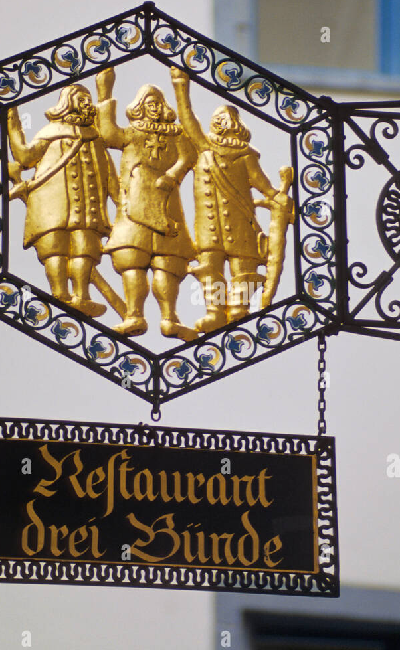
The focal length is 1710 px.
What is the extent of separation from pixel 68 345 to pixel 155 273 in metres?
0.33

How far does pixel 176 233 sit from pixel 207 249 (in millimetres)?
104

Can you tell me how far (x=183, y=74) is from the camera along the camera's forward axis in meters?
5.11

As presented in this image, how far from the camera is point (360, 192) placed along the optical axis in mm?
8239

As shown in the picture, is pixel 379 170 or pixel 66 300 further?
pixel 379 170

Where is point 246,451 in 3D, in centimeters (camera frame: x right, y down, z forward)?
(13, 36, 480)

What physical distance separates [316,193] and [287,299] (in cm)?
32

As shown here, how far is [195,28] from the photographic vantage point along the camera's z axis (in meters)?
8.22

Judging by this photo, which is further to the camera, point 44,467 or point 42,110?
point 42,110

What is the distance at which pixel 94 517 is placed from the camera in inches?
185

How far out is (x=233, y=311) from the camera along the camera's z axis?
494 centimetres

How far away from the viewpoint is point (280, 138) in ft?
26.8

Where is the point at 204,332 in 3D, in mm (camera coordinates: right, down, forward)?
(12, 21, 4938)

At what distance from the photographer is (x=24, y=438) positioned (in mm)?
4754

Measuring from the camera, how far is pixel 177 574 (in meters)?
4.66

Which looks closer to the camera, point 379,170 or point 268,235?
point 268,235

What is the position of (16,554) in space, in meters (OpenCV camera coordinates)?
(-0.50, 0.62, 4.62)

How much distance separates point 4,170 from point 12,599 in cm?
297

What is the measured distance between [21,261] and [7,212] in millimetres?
2911

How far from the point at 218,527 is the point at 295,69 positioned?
4.04 meters

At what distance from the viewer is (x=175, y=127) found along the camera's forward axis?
16.8 feet
